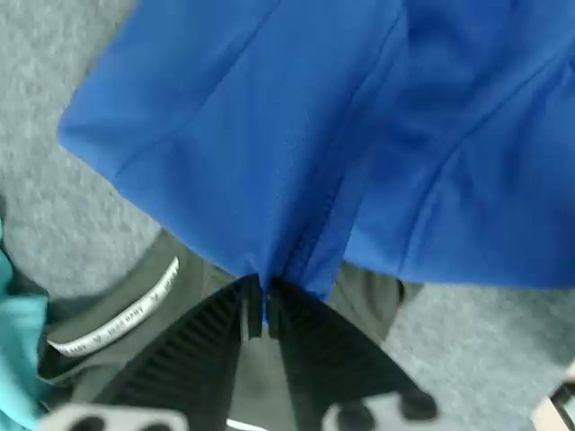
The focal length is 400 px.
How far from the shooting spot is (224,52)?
17.9 cm

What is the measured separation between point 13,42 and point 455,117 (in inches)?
9.04

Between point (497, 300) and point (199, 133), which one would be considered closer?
point (199, 133)

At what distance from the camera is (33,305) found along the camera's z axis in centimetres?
25.7

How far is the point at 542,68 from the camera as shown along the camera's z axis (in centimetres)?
16.9

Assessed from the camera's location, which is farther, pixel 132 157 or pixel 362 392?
pixel 132 157

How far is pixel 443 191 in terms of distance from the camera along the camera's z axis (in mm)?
186

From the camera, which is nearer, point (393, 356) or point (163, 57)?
point (163, 57)

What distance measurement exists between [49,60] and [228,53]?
0.11 metres

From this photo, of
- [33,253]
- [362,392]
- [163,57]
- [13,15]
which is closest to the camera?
[362,392]

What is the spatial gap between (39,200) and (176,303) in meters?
0.10

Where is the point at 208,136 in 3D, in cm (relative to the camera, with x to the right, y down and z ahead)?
(-3.5, -3.6, 18.4)

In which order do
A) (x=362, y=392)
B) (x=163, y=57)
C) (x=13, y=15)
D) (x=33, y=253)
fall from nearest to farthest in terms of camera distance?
(x=362, y=392) → (x=163, y=57) → (x=13, y=15) → (x=33, y=253)

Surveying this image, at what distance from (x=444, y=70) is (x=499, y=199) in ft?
0.21

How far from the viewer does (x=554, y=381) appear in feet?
0.78

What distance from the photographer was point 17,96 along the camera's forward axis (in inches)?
8.94

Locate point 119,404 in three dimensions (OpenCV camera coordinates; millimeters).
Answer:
(-32, 36, 79)

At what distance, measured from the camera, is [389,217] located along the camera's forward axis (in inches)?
7.32

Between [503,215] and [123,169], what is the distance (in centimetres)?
17.6

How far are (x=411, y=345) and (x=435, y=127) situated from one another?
0.13m

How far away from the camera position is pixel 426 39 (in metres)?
0.17

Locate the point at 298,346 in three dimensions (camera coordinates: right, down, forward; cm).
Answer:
(0.3, 3.2, 9.9)

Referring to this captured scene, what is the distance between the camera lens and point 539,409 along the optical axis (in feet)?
0.81
